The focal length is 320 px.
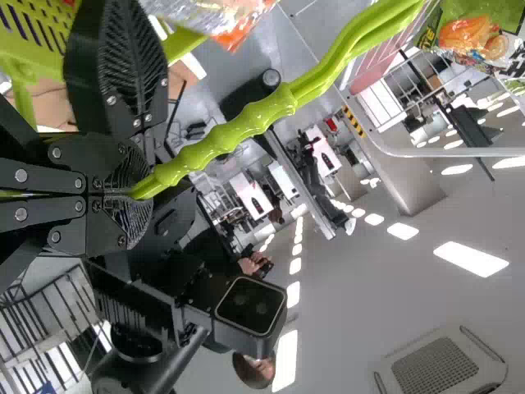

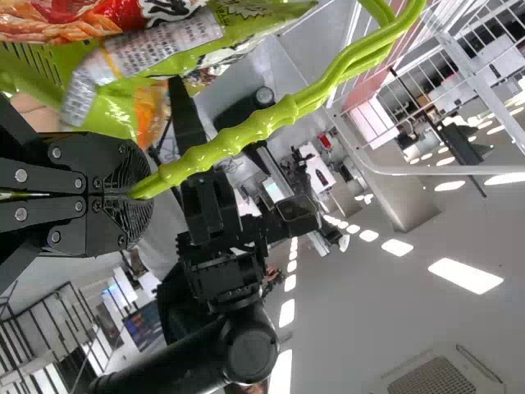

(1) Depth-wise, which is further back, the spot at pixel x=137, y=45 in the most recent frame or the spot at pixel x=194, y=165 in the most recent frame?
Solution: Of the two, the spot at pixel x=137, y=45 in the most recent frame and the spot at pixel x=194, y=165 in the most recent frame, the farther is the spot at pixel x=137, y=45 in the most recent frame.
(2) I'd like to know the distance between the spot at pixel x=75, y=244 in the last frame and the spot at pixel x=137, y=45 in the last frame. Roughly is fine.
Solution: The distance separating the spot at pixel x=75, y=244 in the last frame and the spot at pixel x=137, y=45 in the last frame is roughly 6in.
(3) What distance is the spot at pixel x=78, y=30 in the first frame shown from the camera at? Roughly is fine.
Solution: Looking through the camera, the spot at pixel x=78, y=30 in the first frame shown is about 6in away.
